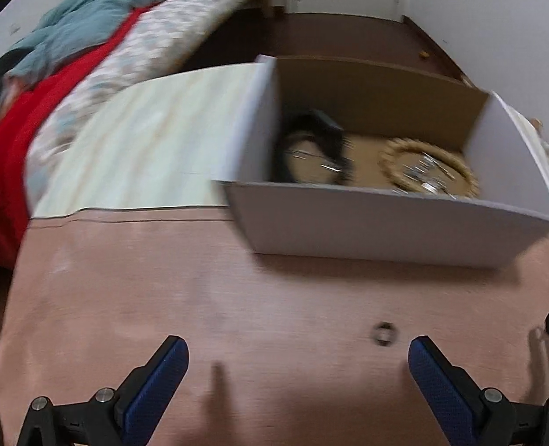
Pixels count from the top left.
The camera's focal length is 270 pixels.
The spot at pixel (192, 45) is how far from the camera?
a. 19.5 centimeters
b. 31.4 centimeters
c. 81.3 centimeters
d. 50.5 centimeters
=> d
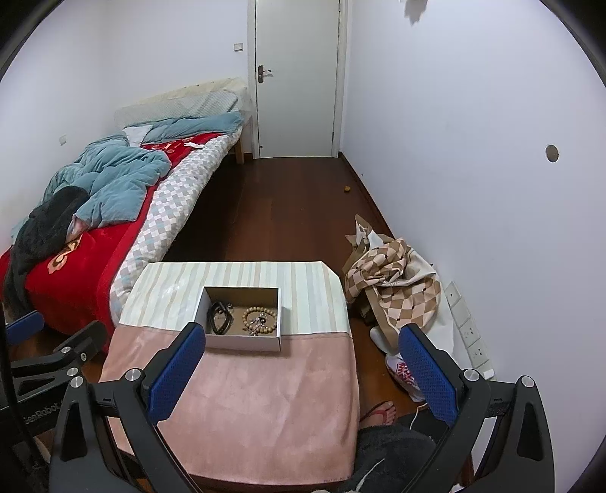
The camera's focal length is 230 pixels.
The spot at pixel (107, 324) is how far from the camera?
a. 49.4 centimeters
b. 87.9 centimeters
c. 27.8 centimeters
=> a
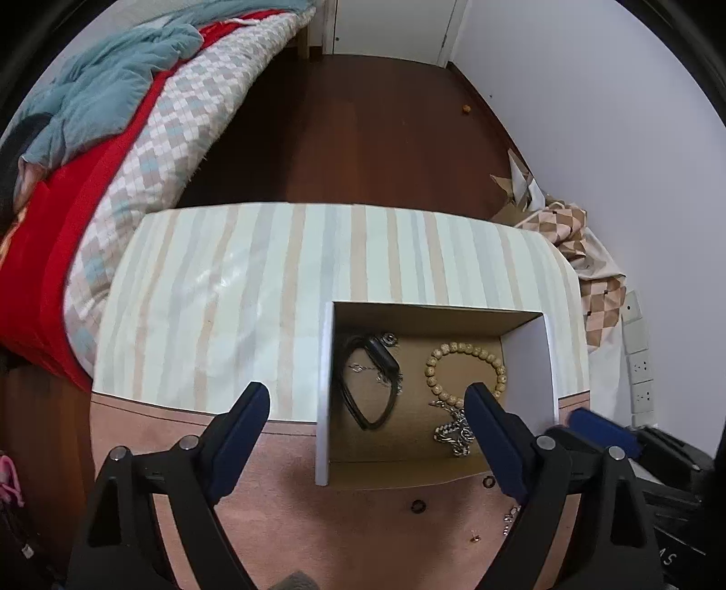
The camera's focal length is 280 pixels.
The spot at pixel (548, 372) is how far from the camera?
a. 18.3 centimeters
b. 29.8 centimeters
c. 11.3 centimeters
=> a
